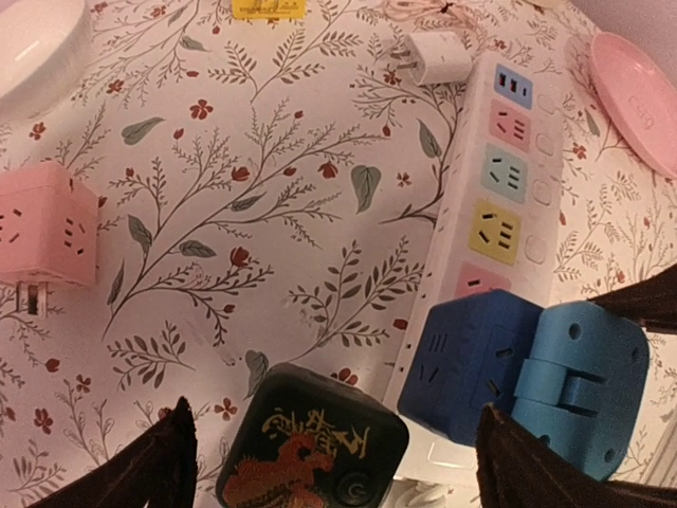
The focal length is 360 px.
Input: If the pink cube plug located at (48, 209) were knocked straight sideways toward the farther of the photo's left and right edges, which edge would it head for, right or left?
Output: right
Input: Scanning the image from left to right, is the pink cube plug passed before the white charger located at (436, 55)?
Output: yes
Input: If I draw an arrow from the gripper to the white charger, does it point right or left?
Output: right
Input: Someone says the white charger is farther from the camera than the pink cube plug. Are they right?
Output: yes
